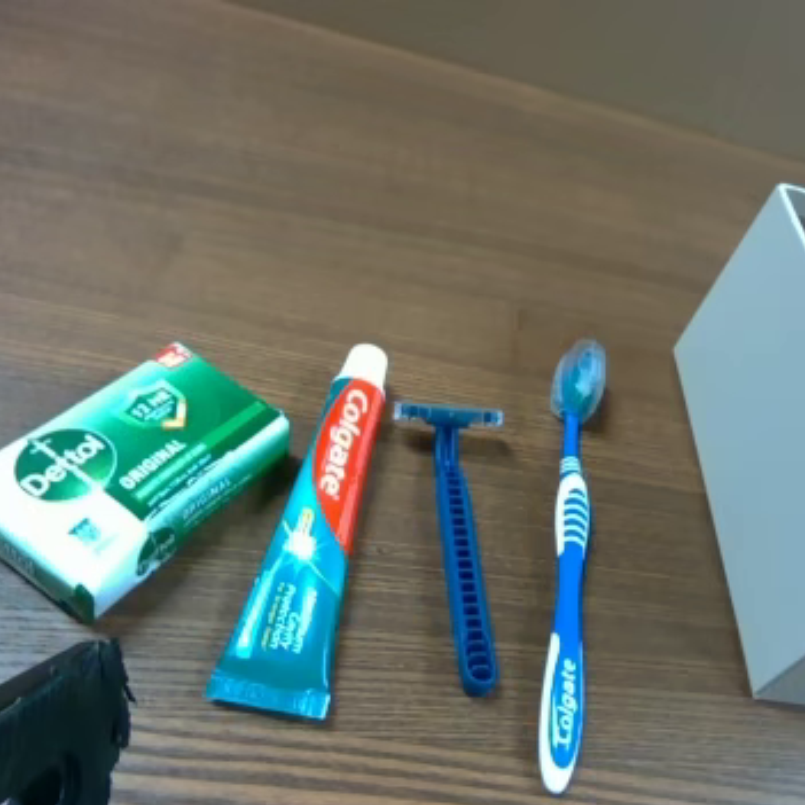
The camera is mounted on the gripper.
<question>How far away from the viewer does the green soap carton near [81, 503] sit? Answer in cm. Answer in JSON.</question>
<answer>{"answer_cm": 21.3}</answer>
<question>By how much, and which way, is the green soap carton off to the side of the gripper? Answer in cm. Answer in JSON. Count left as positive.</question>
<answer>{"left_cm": 11.7}</answer>
